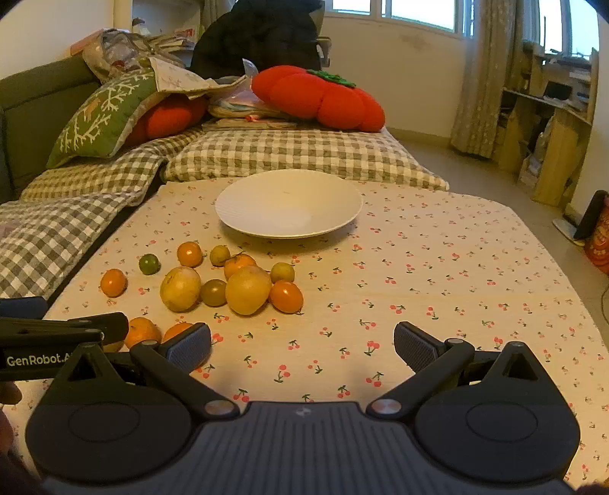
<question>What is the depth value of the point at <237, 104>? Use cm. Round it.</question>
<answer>approximately 70 centimeters</answer>
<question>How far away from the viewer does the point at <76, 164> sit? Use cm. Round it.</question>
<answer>approximately 56 centimeters</answer>
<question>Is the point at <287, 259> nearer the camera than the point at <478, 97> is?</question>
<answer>yes</answer>
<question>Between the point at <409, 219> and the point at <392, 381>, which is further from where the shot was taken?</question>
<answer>the point at <409, 219></answer>
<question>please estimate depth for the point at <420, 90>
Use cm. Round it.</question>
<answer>approximately 193 centimeters</answer>
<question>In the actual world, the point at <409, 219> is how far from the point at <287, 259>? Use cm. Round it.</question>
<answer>approximately 23 centimeters</answer>
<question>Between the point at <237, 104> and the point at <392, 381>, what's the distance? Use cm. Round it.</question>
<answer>approximately 77 centimeters</answer>
